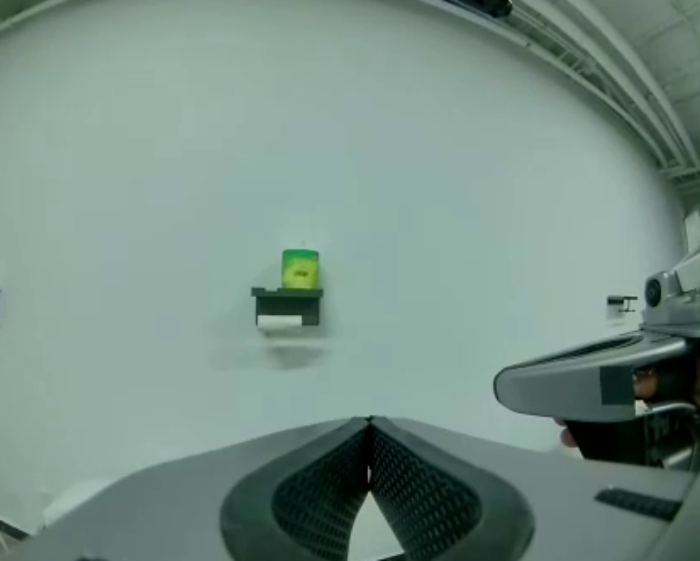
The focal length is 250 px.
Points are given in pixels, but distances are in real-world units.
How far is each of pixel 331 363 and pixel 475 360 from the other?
49.7 cm

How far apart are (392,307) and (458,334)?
0.256 m

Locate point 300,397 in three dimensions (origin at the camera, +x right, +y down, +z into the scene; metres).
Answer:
(-0.141, 0.328, 0.676)

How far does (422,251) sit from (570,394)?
71.3cm

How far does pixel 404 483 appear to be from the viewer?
0.241 ft

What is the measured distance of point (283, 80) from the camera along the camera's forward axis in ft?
2.287

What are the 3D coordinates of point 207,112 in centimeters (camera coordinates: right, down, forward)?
(-43.4, -50.4, 64.5)

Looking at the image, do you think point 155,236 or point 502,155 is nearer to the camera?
point 155,236

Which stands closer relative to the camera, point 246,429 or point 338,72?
point 246,429

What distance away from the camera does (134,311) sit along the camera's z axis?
23.16 inches

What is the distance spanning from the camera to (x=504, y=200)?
857 mm

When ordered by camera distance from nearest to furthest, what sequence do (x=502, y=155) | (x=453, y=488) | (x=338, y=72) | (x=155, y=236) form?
1. (x=453, y=488)
2. (x=155, y=236)
3. (x=338, y=72)
4. (x=502, y=155)

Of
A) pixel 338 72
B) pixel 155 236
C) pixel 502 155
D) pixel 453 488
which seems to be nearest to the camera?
pixel 453 488

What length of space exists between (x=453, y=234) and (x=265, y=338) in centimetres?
66.0

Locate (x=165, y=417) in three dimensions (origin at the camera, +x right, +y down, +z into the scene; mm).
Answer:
(-528, 383, 590)

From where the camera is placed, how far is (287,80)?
69.9 cm

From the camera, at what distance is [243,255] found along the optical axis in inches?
26.03

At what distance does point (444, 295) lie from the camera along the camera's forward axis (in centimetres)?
78.2

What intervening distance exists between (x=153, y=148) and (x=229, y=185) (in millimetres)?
280

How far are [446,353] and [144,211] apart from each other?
3.279 ft

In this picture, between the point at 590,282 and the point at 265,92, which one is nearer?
the point at 265,92

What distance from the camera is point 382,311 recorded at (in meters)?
0.737

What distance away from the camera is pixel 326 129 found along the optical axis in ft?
2.365
